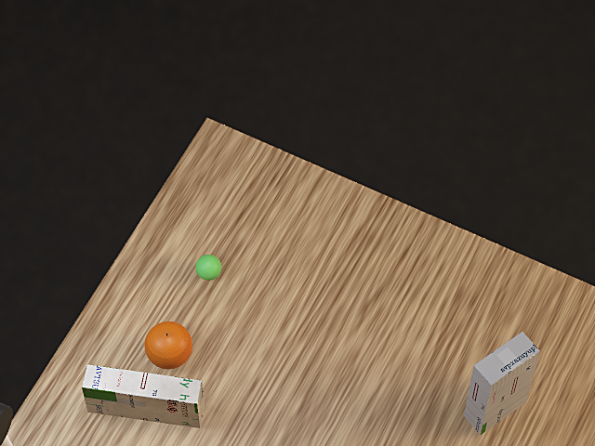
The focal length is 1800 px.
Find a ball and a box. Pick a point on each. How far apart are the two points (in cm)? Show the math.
Ball: at (208, 267), depth ≈ 271.8 cm
Box: at (501, 383), depth ≈ 249.4 cm
Difference in the image plane ≈ 44.6 cm
Depth difference = 271.8 - 249.4 = 22.4 cm
Straight-line distance = √(difference in the image plane² + depth difference²) = √(44.6² + 22.4²) = 49.9 cm
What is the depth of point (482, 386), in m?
2.502
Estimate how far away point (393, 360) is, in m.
2.681
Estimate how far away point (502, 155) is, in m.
3.899
